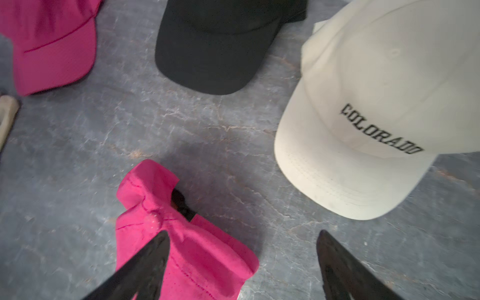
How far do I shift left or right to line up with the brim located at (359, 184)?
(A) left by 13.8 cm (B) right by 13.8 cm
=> (B) right by 13.8 cm
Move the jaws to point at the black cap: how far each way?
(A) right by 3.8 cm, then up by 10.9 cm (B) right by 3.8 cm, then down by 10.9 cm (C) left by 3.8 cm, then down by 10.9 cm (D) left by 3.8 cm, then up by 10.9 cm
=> (D) left by 3.8 cm, then up by 10.9 cm
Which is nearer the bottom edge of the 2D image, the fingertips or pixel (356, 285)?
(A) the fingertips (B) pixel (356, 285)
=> (B) pixel (356, 285)
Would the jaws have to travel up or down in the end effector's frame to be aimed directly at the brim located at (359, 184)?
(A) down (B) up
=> (A) down
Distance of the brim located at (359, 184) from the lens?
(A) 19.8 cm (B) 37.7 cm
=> (A) 19.8 cm
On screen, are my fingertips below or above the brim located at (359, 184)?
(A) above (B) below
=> (B) below
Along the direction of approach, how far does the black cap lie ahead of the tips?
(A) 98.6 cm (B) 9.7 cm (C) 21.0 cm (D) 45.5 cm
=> (C) 21.0 cm
